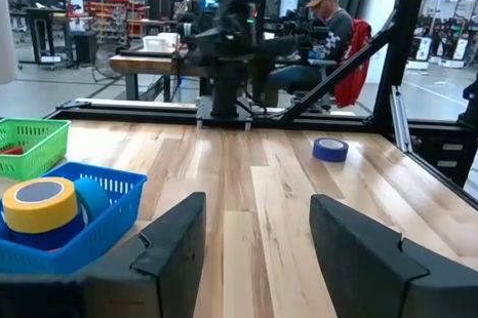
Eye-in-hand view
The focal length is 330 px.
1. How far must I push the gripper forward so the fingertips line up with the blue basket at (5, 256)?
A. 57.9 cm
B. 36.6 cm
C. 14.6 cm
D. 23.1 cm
C
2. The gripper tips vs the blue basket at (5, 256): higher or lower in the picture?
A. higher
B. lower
A
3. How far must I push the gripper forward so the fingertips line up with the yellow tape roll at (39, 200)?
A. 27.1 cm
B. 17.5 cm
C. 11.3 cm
B
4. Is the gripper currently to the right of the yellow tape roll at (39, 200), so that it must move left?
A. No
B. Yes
B
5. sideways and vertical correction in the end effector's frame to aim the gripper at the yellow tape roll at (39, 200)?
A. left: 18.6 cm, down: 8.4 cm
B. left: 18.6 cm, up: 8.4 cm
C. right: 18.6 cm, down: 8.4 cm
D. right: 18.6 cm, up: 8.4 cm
A
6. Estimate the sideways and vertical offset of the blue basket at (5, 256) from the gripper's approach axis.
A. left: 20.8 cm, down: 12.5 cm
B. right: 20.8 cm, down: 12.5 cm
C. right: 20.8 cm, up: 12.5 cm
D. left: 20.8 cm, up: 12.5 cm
A
